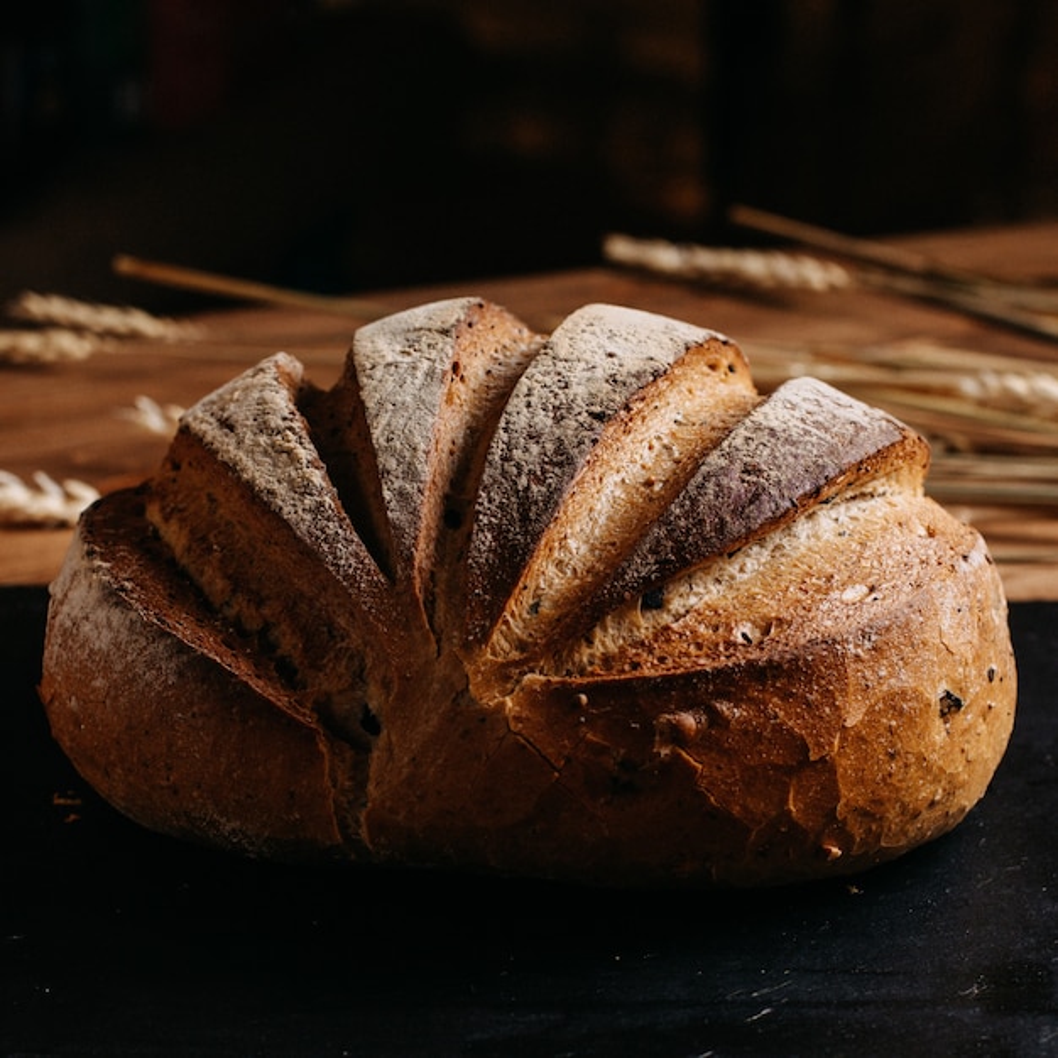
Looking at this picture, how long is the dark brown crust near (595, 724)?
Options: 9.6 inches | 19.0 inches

9.6 inches

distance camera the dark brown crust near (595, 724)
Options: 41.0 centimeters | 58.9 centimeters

58.9 centimeters

